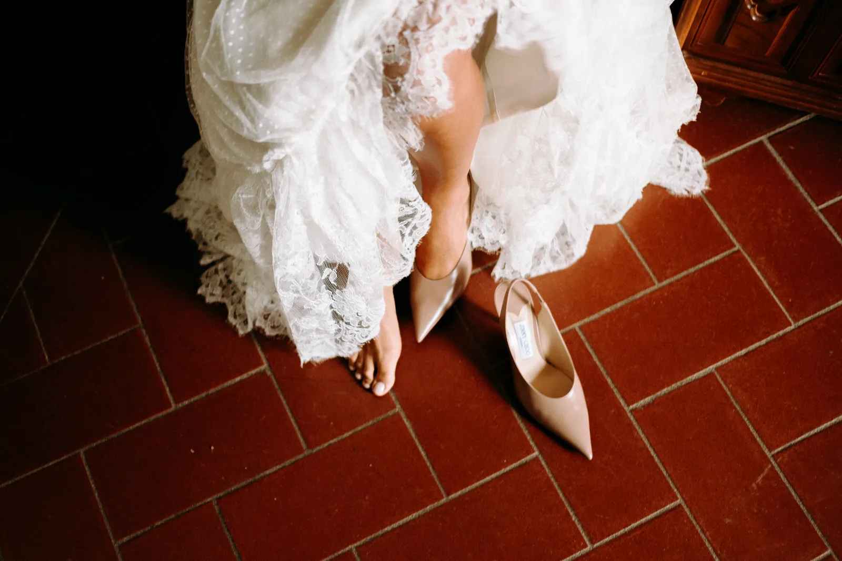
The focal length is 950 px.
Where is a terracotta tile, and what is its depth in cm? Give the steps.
Pixel: (192, 454)
Edge pixels: (101, 498), (284, 410)
Apparent span = √((284 − 101)² + (498 − 410)²) = 203 px
Physical span ≈ 25.7 cm
Distance from the camera = focal length × physical span / apparent span = 950 × 25.7 / 203 = 120.3 cm
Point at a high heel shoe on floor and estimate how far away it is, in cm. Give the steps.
Pixel: (543, 365)
Edge pixels: (508, 283), (589, 459)
Apparent span = √((589 − 508)² + (459 − 283)²) = 194 px
Physical span ≈ 24.3 cm
Distance from the camera = focal length × physical span / apparent span = 950 × 24.3 / 194 = 119.0 cm
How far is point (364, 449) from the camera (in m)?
1.190
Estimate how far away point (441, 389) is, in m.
1.212
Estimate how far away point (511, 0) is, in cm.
89.7
